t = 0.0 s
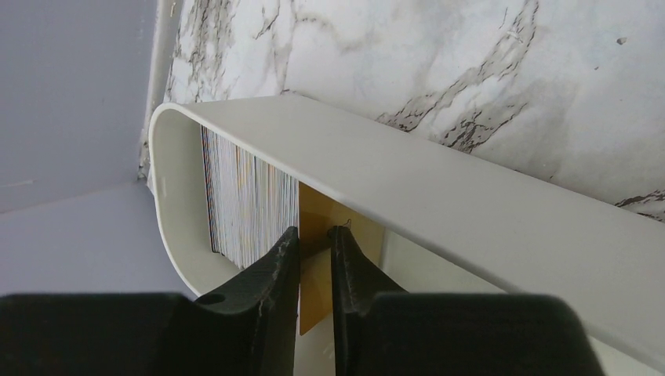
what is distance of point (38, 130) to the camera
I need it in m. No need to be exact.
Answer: About 0.30 m from the camera.
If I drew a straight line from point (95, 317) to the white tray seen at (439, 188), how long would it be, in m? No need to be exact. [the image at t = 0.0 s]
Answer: Looks like 0.09 m.
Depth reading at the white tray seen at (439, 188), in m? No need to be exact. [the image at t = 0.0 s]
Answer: Depth: 0.11 m.
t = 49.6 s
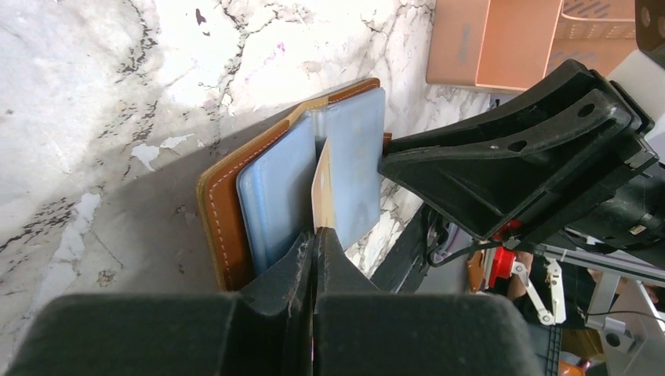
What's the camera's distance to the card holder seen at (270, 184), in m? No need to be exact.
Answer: Roughly 0.11 m from the viewpoint.
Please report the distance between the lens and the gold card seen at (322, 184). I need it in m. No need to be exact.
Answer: Somewhere near 0.16 m.
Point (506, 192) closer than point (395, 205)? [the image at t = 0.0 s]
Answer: Nope
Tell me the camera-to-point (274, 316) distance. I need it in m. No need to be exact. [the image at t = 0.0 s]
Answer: Depth: 0.07 m.
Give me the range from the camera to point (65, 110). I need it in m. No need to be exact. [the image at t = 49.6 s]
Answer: Maybe 0.08 m.
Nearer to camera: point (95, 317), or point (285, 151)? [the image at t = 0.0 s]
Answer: Point (95, 317) is nearer the lens.
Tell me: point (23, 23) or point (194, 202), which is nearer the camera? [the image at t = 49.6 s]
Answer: Point (23, 23), it seems.
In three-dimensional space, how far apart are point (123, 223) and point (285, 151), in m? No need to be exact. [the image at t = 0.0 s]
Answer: That's roughly 0.38 m.
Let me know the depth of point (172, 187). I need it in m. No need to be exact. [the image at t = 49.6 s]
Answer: Around 0.11 m.
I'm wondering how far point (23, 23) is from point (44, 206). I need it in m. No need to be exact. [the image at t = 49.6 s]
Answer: About 0.04 m, straight-line.
